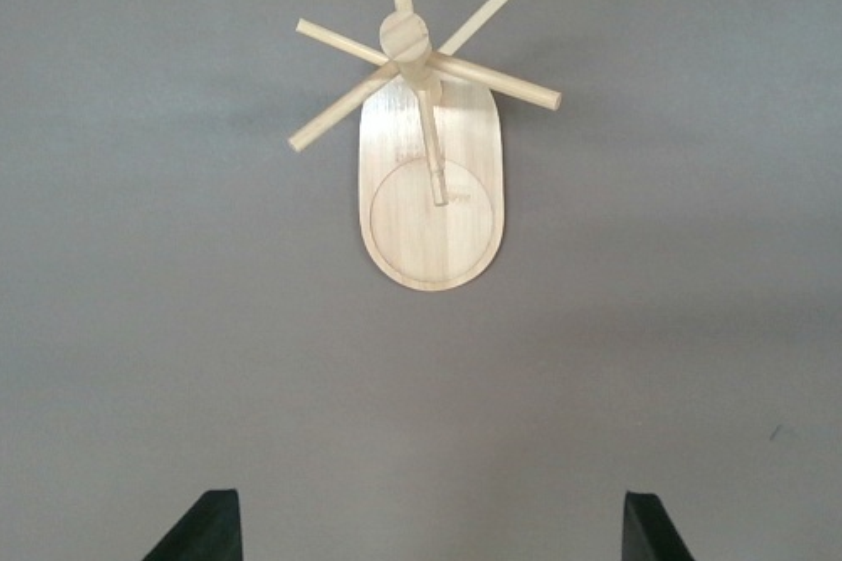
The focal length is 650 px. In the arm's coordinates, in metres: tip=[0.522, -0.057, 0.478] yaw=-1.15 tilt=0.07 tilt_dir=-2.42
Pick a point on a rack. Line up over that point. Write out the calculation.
Rack: pixel (431, 146)
Spot straight below the gripper: (451, 274)
Error right in the image ≈ -0.012 m
Error up in the image ≈ 0.115 m
Image right, in the arm's axes = (cos(yaw), sin(yaw)) = (cos(-1.15), sin(-1.15)) = (0.408, -0.913)
Image up, in the arm's axes = (-sin(yaw), cos(yaw)) = (0.913, 0.408)
Move = error right * image right + error up * image up = -0.012 * (0.408, -0.913) + 0.115 * (0.913, 0.408) = (0.100, 0.058) m
Goal = tip + move = (0.522, -0.057) + (0.100, 0.058) = (0.622, 0.001) m
Length of the move = sqrt(0.100^2 + 0.058^2) = 0.116 m
Lined up before moving (within 0.02 m)? 0.116 >= 0.02, so no
